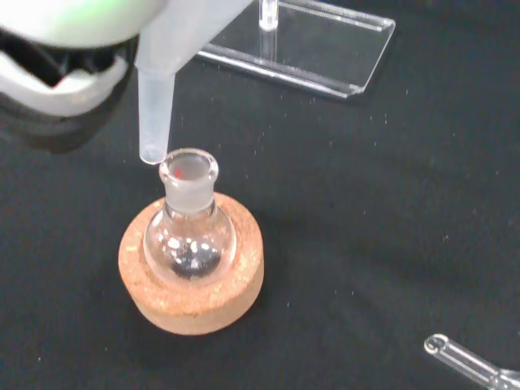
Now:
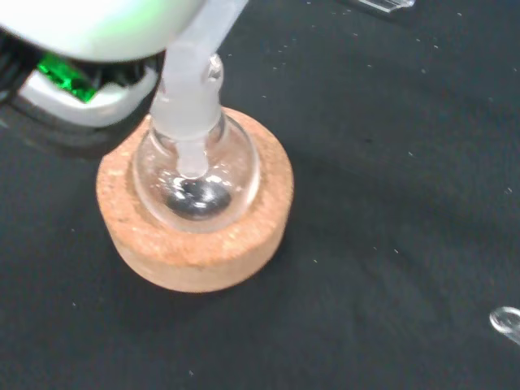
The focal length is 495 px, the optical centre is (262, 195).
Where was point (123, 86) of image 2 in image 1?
moved
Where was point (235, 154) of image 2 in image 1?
[219, 227]
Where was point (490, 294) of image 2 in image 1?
[429, 324]
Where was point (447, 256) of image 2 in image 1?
[394, 295]
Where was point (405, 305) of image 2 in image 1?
[360, 336]
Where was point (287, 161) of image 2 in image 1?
[258, 230]
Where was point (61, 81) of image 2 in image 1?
moved
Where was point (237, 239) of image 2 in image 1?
[220, 292]
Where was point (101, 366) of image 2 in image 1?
out of view
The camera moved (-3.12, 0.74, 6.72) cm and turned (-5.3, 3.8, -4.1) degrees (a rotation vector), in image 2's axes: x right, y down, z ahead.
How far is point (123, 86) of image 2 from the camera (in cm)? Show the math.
Same point in image 1: it moved, so can't triangulate
Depth ≈ 10.1 cm
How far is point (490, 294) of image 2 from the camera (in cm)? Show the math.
Same point in image 1: (429, 324)
Lens distortion: small
With the camera's turn undone = (429, 324) rotated by (5.3, -3.8, 4.1) degrees = (383, 284)
Shift in x = 383 − 490 = -107 px
Pixels from centre = 383 − 262 = 121 px
Depth = (focal length × move right − pixels from centre × move ahead) ÷ shift = (495 × (-3.12) − 121 × 6.72) ÷ (-107) = (-1544.4 − 813.12) ÷ (-107) = -2357.52 ÷ (-107) = 22.0 cm
